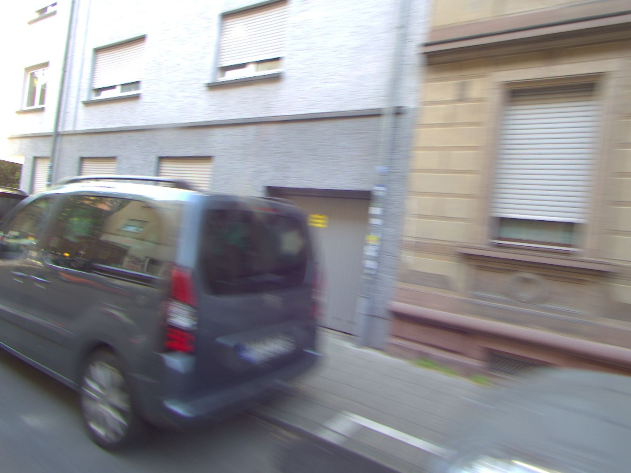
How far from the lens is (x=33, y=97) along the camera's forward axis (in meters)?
15.3

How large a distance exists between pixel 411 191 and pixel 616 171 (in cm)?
229

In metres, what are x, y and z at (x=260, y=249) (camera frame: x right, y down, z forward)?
(-0.40, 0.10, 2.90)

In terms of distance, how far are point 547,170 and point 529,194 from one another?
34 centimetres

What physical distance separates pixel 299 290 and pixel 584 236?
3.38 m

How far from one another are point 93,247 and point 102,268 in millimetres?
186

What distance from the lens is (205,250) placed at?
2.46 metres

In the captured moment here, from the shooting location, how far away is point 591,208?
4.14 metres

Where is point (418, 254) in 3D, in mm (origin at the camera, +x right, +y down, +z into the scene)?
(1398, 239, 5180)

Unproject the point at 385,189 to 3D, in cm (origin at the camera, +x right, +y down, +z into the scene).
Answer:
(99, -64, 551)

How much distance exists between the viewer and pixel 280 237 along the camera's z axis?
305cm

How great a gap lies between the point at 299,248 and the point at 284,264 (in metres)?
0.23

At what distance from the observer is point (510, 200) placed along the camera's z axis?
187 inches

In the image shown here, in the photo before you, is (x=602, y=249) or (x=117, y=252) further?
(x=602, y=249)

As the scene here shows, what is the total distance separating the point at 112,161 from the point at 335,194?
20.9 feet

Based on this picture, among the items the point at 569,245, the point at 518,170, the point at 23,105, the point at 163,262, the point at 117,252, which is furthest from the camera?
the point at 23,105

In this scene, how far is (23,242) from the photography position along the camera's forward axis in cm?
381

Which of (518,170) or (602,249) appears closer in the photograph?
(602,249)

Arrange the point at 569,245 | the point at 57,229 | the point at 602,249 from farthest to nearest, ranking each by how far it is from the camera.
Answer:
the point at 569,245 → the point at 602,249 → the point at 57,229

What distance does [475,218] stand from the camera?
478cm

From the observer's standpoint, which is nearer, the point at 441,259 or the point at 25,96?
the point at 441,259

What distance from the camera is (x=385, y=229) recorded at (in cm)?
546

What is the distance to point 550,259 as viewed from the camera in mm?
4180
